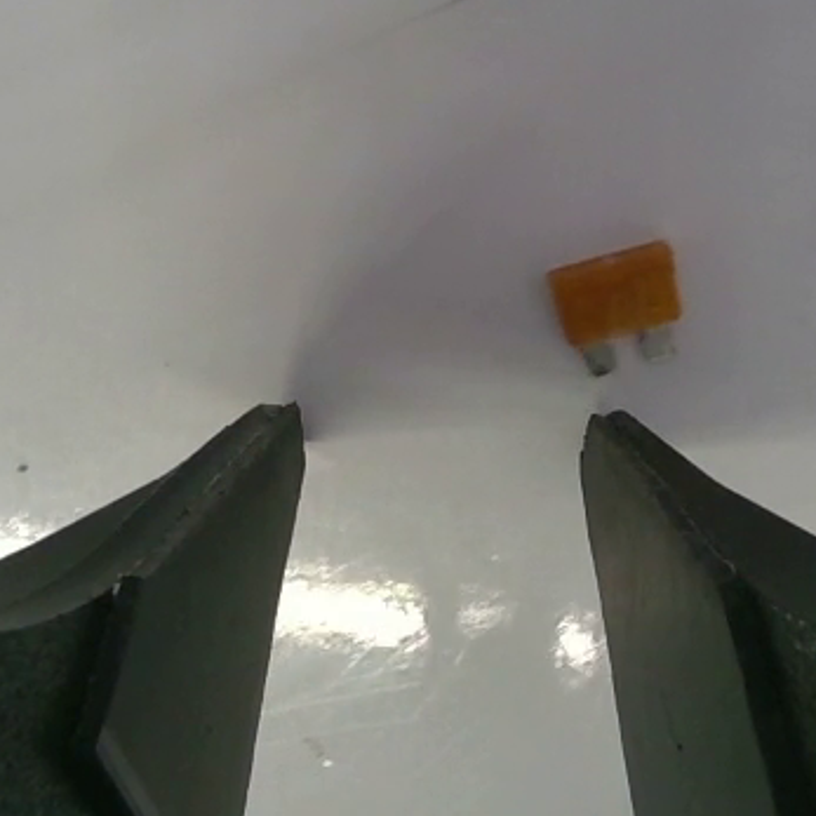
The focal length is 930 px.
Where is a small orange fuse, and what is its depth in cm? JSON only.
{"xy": [610, 297], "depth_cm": 14.4}
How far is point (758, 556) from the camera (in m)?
0.085
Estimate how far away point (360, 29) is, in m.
0.133
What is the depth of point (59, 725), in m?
0.060
